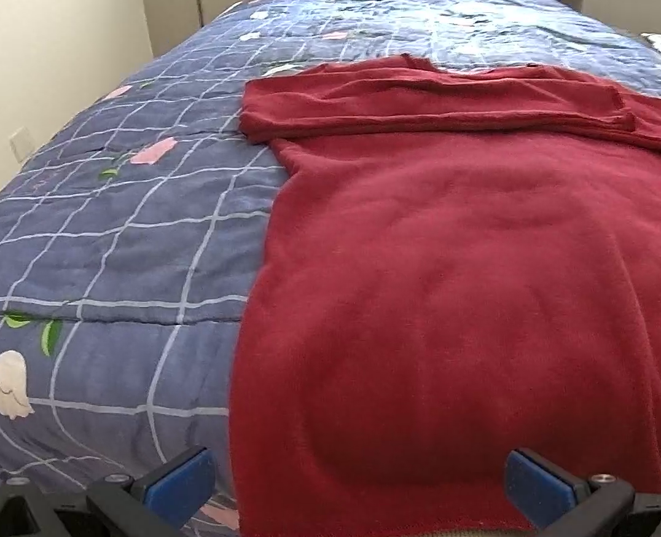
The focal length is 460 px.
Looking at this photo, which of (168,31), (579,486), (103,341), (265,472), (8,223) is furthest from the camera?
(168,31)

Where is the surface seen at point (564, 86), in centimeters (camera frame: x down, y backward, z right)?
(-20.1, -40.6, 23.7)

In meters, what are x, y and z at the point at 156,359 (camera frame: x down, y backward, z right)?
(0.042, -0.209, -0.086)

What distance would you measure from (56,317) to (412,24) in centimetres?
78.6

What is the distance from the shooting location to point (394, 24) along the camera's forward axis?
2.493ft

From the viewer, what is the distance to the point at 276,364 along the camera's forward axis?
0.621 ft

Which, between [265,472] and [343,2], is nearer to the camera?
[265,472]

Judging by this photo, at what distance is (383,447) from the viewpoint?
6.75 inches

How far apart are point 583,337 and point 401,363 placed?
0.280 feet

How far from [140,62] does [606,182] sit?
2006 mm

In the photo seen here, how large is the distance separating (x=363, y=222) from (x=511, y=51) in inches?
20.11

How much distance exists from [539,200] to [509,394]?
14.2 cm

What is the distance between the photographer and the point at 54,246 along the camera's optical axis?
0.946ft

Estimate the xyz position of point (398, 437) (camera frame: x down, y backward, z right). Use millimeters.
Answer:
(67, -172, 27)

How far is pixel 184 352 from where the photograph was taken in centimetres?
21.1

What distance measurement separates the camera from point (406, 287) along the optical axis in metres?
0.217

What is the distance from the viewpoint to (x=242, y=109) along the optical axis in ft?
1.310

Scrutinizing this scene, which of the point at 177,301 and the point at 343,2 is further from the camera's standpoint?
the point at 343,2

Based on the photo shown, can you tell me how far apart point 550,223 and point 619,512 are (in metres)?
0.204

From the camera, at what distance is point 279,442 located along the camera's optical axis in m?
0.174

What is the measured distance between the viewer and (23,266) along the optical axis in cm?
27.3

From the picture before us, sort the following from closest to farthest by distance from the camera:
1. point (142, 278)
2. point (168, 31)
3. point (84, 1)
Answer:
1. point (142, 278)
2. point (84, 1)
3. point (168, 31)

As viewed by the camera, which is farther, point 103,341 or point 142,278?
point 142,278
